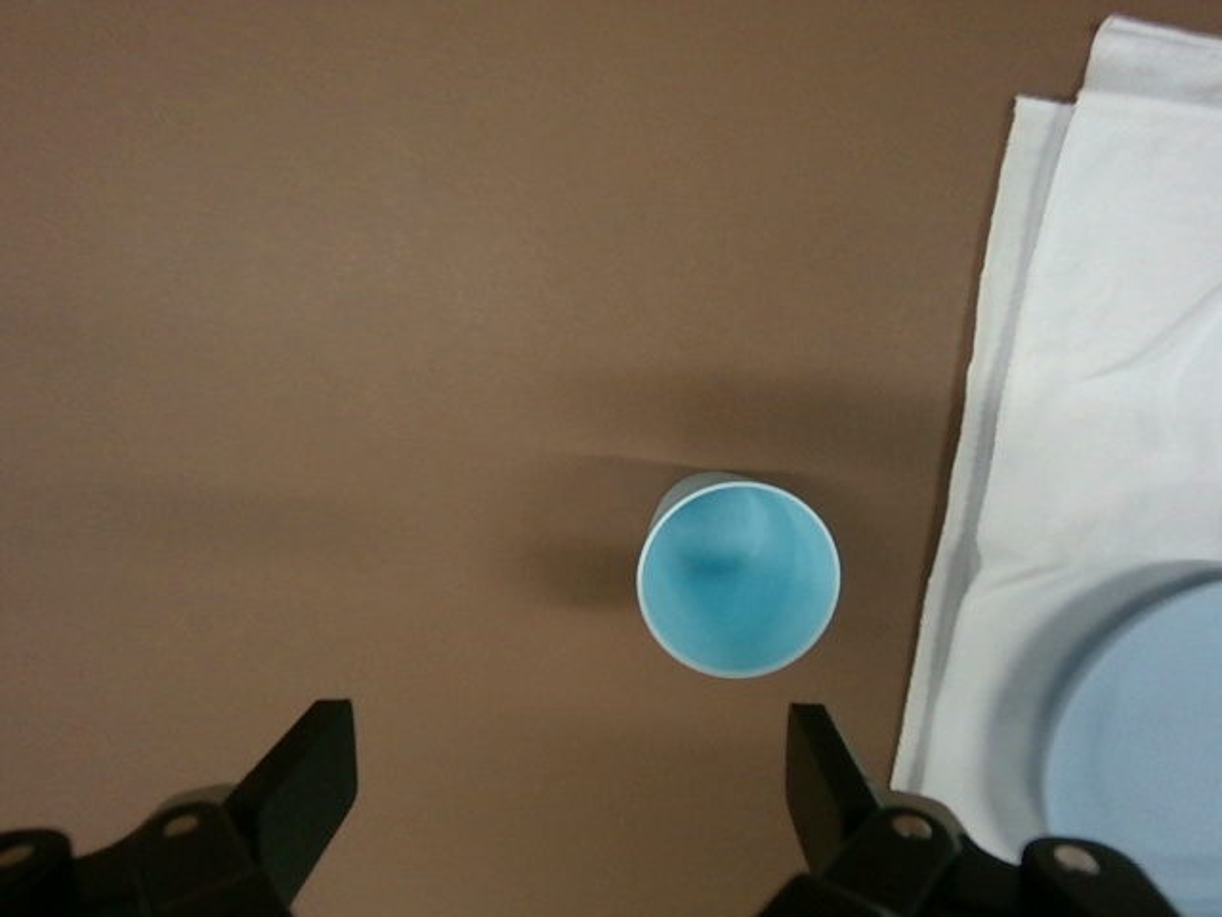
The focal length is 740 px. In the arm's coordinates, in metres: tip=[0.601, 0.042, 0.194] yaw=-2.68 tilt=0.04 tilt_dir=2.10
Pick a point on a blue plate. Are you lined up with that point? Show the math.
Blue plate: pixel (1135, 740)
Where the gripper would land: (595, 542)
Gap right in the picture ≈ 0.270 m
Gap up in the picture ≈ -0.108 m
Picture right, in the arm's axes = (cos(yaw), sin(yaw)) = (cos(-2.68), sin(-2.68)) = (-0.895, -0.445)
Picture up, in the arm's axes = (-sin(yaw), cos(yaw)) = (0.445, -0.895)
Move = gap right · picture right + gap up · picture up = 0.270 · (-0.895, -0.445) + (-0.108) · (0.445, -0.895) = (-0.290, -0.023) m
New position = tip + move = (0.601, 0.042) + (-0.290, -0.023) = (0.311, 0.019) m
Distance to move = √((-0.290)² + (-0.023)²) = 0.291 m
Lined up (within 0.02 m)? 0.291 ≥ 0.02, so no
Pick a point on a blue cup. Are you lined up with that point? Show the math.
Blue cup: pixel (739, 564)
Where the gripper would land: (595, 542)
Gap right in the picture ≈ 0.071 m
Gap up in the picture ≈ -0.013 m
Picture right, in the arm's axes = (cos(yaw), sin(yaw)) = (cos(-2.68), sin(-2.68)) = (-0.895, -0.445)
Picture up, in the arm's axes = (-sin(yaw), cos(yaw)) = (0.445, -0.895)
Move = gap right · picture right + gap up · picture up = 0.071 · (-0.895, -0.445) + (-0.013) · (0.445, -0.895) = (-0.069, -0.020) m
New position = tip + move = (0.601, 0.042) + (-0.069, -0.020) = (0.532, 0.022) m
Distance to move = √((-0.069)² + (-0.020)²) = 0.072 m
Lined up (within 0.02 m)? 0.072 ≥ 0.02, so no
